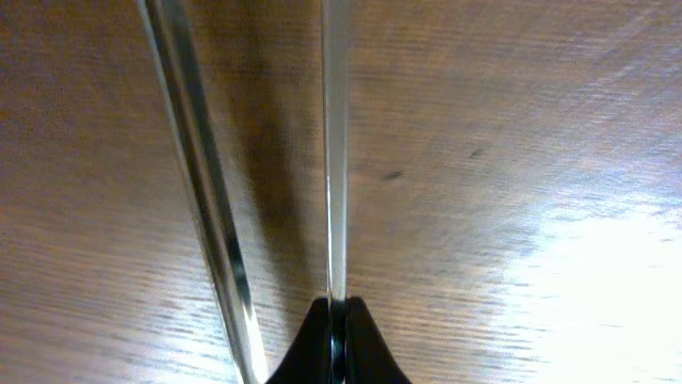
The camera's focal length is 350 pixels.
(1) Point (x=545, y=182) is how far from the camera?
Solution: 8.6 centimetres.
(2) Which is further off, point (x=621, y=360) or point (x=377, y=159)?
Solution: Point (x=621, y=360).
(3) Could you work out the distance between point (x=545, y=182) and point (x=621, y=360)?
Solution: 7.0 centimetres.
